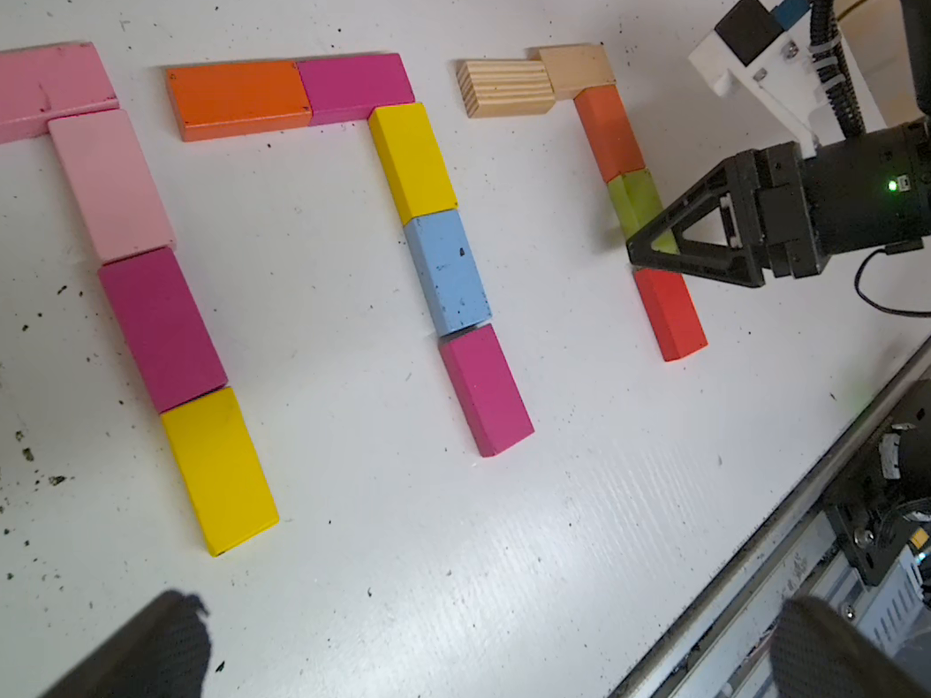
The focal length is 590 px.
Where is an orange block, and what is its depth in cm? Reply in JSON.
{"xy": [228, 97], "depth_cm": 28.1}
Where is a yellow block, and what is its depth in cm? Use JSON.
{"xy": [216, 458], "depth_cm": 24.1}
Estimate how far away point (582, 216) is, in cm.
38.8
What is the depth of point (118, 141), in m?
0.253
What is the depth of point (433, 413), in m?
0.305
